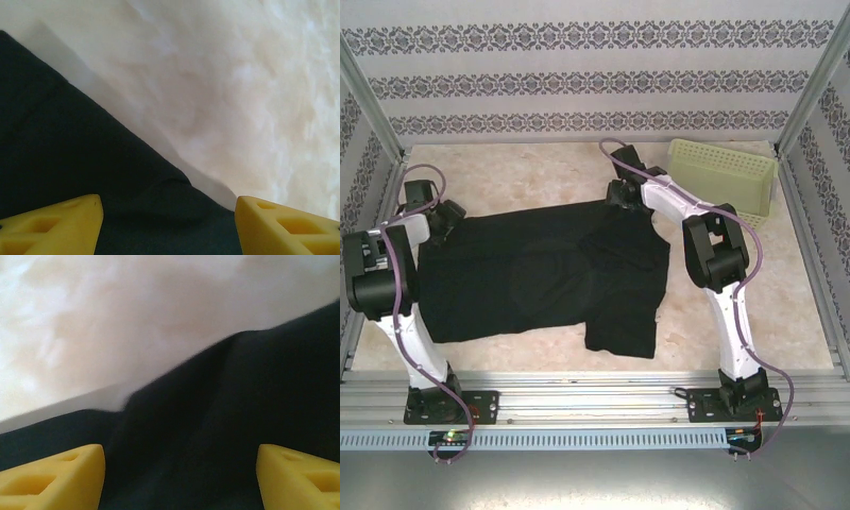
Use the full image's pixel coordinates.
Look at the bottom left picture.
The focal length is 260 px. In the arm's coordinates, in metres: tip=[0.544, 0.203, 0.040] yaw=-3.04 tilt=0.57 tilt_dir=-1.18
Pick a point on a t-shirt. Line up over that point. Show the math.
T-shirt: pixel (264, 397)
Going straight down, the gripper lands at: (188, 446)
Gap right in the picture ≈ 0.033 m
Gap up in the picture ≈ 0.021 m
Picture right, in the arm's axes = (cos(yaw), sin(yaw)) = (cos(-3.04), sin(-3.04)) = (-0.995, -0.101)
Picture up, in the arm's axes = (-sin(yaw), cos(yaw)) = (0.101, -0.995)
Move = gap right × picture right + gap up × picture up = 0.033 × (-0.995, -0.101) + 0.021 × (0.101, -0.995) = (-0.031, -0.024) m
New position = tip + move = (0.544, 0.203) + (-0.031, -0.024) = (0.513, 0.179) m
Length of the move = √((-0.031)² + (-0.024)²) = 0.039 m
Lined up before moving (within 0.02 m)? 0.039 ≥ 0.02, so no
